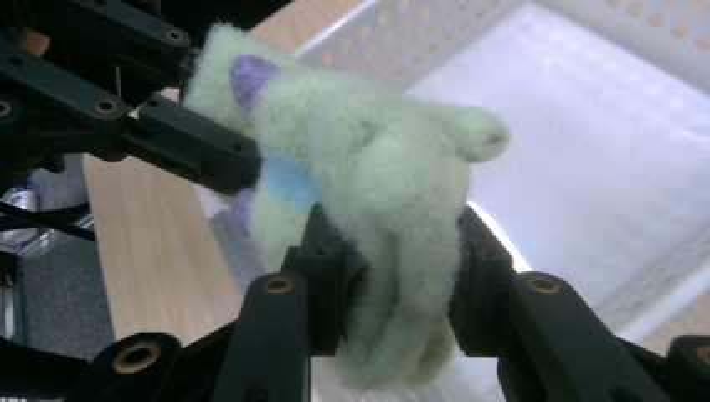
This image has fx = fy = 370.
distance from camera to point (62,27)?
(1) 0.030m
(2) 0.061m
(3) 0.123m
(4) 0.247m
3

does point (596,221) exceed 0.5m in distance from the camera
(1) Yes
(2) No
2

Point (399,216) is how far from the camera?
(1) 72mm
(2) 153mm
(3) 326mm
1

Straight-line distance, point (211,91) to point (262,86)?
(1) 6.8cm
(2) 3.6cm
2

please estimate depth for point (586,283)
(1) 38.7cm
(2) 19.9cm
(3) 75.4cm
2

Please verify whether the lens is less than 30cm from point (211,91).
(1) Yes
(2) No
1

